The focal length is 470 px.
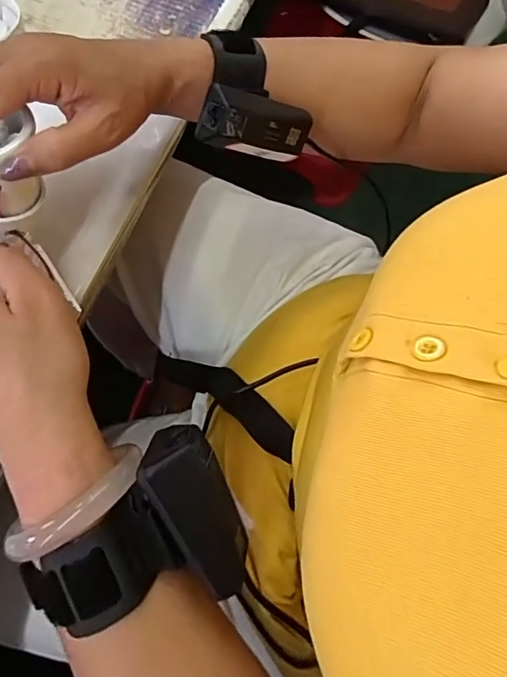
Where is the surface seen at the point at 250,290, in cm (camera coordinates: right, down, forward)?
(-0.5, -4.6, 43.0)

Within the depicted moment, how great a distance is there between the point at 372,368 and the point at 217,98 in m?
0.156

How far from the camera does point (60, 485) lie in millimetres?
210

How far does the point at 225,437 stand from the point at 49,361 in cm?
17.1

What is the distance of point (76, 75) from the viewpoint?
0.651 feet

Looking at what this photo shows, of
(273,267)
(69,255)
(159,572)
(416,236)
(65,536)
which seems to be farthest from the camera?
(273,267)

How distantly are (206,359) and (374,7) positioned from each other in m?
0.661

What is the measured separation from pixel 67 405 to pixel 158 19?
333 millimetres

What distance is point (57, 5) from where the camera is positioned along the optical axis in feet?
1.096

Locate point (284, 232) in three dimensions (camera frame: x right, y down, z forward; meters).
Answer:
(0.027, -0.102, 0.440)

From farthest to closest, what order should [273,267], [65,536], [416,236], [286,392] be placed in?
1. [273,267]
2. [286,392]
3. [416,236]
4. [65,536]

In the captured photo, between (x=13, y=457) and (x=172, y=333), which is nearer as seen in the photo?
(x=13, y=457)

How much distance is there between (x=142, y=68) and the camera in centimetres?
22.6

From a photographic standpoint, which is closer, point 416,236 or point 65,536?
point 65,536

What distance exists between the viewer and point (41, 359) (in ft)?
0.685

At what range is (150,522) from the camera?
0.747 ft

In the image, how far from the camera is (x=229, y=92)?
241 millimetres

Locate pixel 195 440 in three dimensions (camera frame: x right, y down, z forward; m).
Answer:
(-0.028, 0.042, 0.224)

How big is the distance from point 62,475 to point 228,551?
8.3cm

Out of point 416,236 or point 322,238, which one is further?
point 322,238

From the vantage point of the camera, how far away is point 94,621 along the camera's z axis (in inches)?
8.34

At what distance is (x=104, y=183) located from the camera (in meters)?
0.307

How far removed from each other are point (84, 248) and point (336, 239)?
0.856ft
